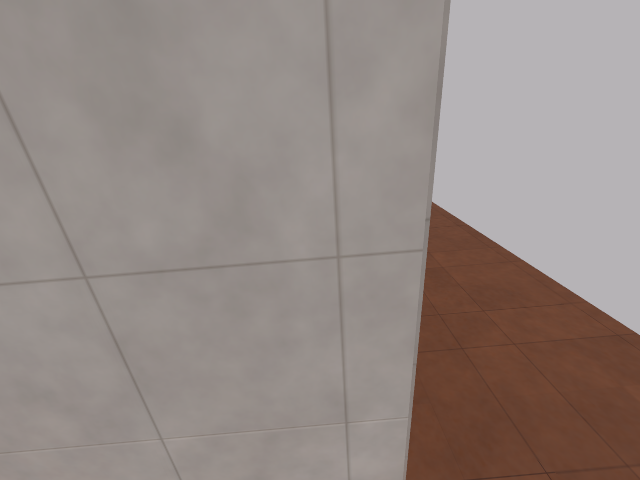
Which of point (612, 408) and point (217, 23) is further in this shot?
point (612, 408)

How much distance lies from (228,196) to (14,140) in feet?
0.67

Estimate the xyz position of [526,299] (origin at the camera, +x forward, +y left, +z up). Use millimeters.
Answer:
(2559, -1914, -552)

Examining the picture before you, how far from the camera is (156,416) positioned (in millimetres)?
423

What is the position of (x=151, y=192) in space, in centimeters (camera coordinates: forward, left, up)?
(28.9, 17.6, 5.0)

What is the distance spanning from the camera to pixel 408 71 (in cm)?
25.5

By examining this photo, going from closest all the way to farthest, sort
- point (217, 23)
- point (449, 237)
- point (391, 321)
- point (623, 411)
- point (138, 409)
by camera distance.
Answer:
point (217, 23) → point (391, 321) → point (138, 409) → point (623, 411) → point (449, 237)

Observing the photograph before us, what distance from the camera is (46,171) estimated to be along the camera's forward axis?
0.907 feet

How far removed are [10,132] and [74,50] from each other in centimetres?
10.4

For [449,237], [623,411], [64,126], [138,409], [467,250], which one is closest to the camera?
[64,126]

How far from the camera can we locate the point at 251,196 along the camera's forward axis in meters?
0.29

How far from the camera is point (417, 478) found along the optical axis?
4.471 feet

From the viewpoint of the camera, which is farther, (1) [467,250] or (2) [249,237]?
(1) [467,250]

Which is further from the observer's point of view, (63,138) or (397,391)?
(397,391)

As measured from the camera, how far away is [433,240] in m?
3.87

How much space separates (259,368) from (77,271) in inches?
10.04

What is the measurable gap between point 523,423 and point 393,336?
1.82m

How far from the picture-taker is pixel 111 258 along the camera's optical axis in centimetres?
31.7

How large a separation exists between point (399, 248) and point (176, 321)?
11.65 inches

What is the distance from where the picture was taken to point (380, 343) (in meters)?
0.38

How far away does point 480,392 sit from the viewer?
1753 millimetres

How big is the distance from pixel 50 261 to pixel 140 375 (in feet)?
0.62

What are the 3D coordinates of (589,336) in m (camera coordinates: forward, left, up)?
(2.107, -2.057, -0.737)
